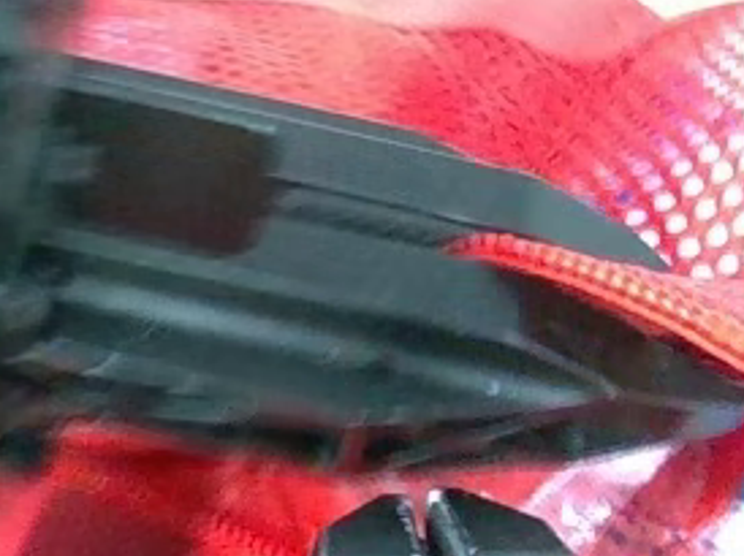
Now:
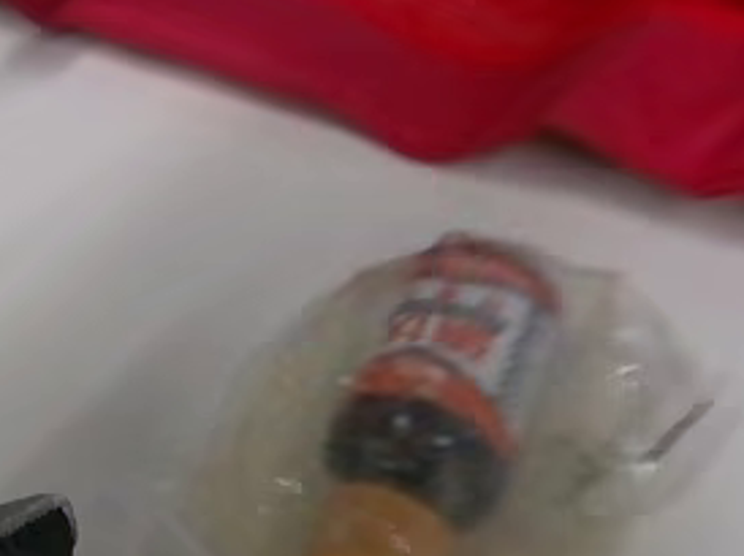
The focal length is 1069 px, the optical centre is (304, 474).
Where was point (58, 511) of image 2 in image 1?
on the gripper
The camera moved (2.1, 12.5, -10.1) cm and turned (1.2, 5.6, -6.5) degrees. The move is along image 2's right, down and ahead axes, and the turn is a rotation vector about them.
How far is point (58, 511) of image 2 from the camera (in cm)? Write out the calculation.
In image 1: it moves with the camera, so can't triangulate
Estimated depth ≈ 10.0 cm
